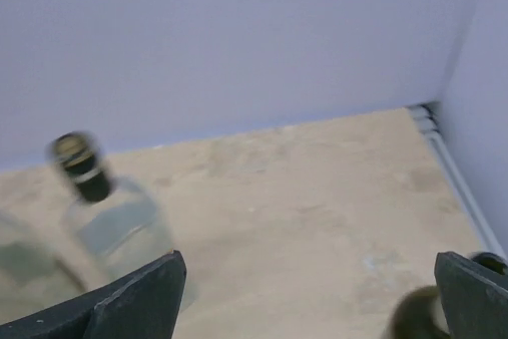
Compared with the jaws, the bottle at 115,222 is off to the left.
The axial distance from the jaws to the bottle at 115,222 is 0.139 m.
